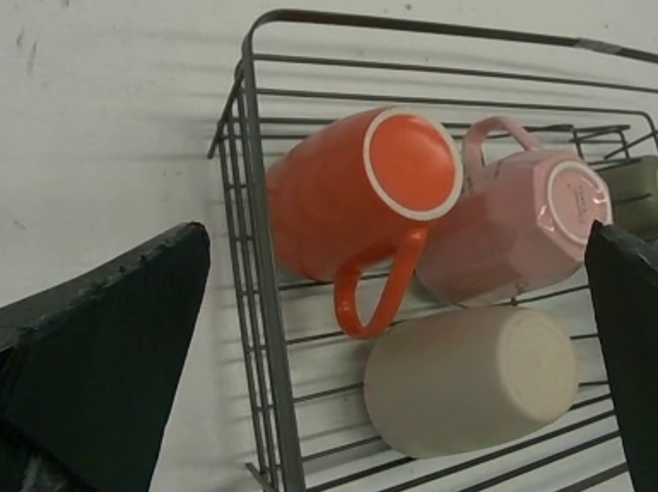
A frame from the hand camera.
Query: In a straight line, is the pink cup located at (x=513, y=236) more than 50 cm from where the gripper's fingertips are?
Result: no
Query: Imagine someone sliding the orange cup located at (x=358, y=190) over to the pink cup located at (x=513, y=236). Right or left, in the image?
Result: right
